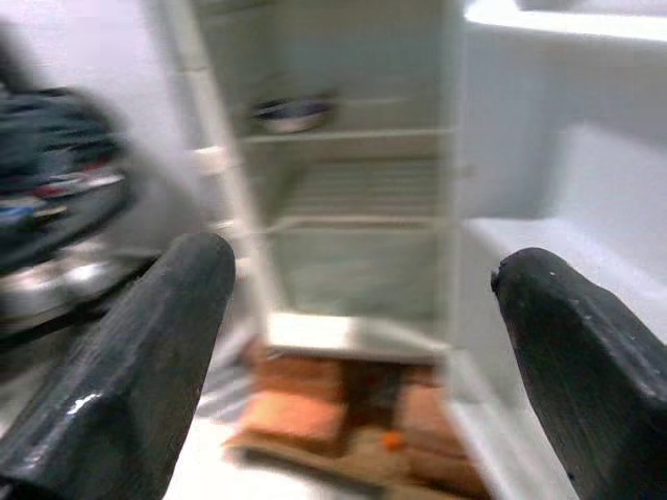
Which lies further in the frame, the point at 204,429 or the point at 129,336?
the point at 204,429

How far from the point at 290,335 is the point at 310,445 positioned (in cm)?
22.7

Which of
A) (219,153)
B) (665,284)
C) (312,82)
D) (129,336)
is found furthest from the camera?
(312,82)

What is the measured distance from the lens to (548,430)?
0.08 metres

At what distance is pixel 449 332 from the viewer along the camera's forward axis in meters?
0.55

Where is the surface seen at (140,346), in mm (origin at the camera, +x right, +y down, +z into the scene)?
(-28, 15, 61)

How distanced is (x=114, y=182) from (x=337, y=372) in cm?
69.0

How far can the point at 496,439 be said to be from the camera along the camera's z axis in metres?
0.53

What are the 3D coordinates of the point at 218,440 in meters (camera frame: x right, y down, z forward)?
(-0.256, 0.432, 0.923)

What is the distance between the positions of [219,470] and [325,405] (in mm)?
255

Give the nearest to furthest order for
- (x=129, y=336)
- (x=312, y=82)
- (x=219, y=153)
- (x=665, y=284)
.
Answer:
(x=129, y=336)
(x=665, y=284)
(x=219, y=153)
(x=312, y=82)

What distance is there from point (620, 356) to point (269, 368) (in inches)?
35.13

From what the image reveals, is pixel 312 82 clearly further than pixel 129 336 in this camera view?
Yes

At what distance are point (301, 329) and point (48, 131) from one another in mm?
735

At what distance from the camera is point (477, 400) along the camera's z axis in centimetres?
54.2

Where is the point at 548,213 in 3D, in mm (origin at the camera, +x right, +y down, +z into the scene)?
(211, -31, 412)

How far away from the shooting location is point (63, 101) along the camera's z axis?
3.326ft

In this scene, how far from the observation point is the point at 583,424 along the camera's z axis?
0.07 meters

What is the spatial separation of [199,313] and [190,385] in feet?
0.04

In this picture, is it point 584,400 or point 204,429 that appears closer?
point 584,400

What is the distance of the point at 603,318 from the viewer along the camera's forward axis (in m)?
0.07

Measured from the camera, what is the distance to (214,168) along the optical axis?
0.61 meters

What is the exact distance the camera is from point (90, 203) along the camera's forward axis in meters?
0.96
